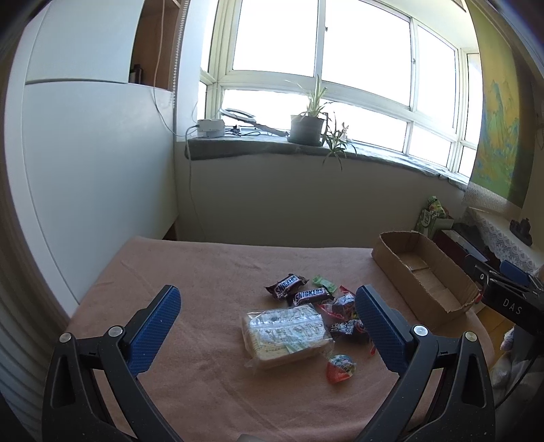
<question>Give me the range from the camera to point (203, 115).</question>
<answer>It's 125.8 centimetres away.</answer>
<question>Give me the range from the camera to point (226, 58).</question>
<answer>It's 111.0 centimetres away.</answer>
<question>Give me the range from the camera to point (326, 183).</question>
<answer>It's 80.9 centimetres away.</answer>
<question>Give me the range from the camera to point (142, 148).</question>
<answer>It's 49.2 centimetres away.</answer>
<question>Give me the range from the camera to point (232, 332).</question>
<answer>It's 27.6 centimetres away.</answer>
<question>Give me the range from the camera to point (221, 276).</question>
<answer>It's 38.0 centimetres away.</answer>
